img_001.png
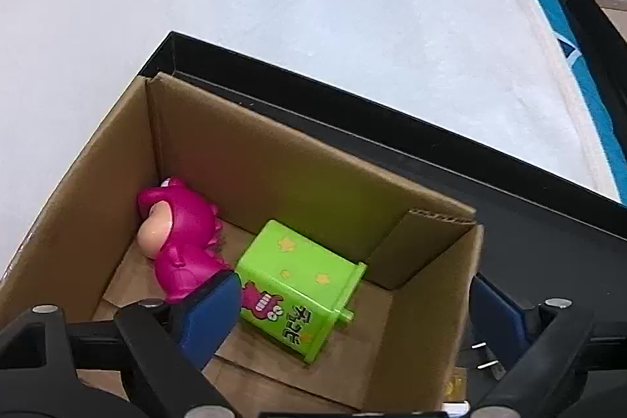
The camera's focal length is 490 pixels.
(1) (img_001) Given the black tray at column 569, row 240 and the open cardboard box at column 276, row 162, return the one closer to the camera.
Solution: open cardboard box
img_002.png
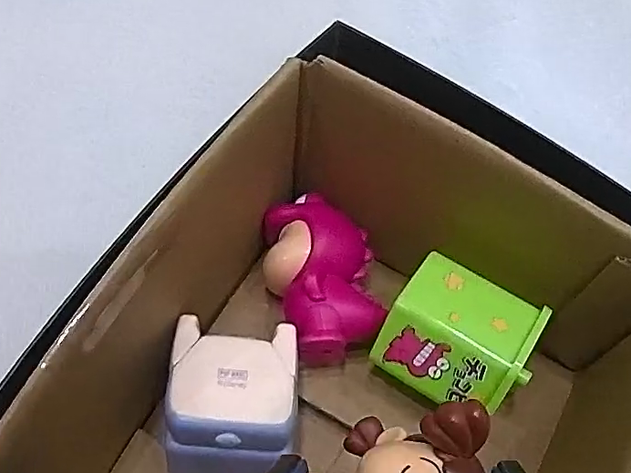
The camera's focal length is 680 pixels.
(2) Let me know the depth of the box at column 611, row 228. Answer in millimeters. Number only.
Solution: 214
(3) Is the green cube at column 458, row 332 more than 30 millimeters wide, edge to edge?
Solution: yes
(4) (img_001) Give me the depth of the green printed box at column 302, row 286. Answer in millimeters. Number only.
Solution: 207
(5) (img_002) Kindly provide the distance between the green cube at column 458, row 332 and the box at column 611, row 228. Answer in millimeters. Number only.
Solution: 63
